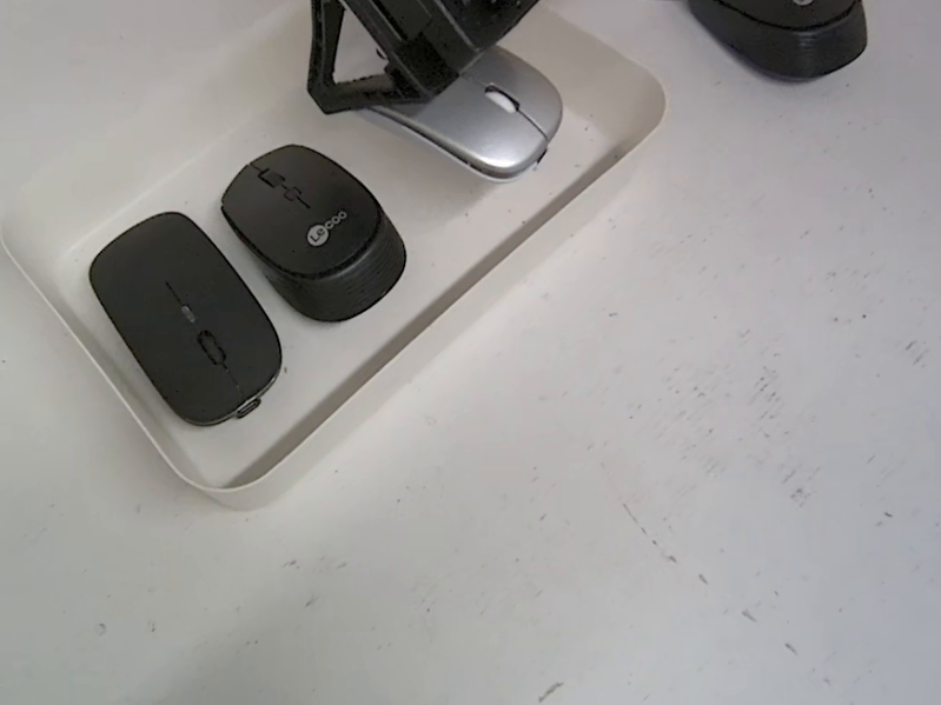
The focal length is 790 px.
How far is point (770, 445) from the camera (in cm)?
31.8
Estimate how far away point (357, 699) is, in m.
0.289
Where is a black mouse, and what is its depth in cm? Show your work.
Location: (185, 312)
Opposite edges: (134, 357), (244, 282)
Span in the image = √((244 - 134)² + (357 - 282)²) = 133 px
Real span ≈ 5.7 cm
Depth = focal length × real span / span in the image = 790 × 5.7 / 133 = 33.9 cm
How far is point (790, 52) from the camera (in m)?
0.389
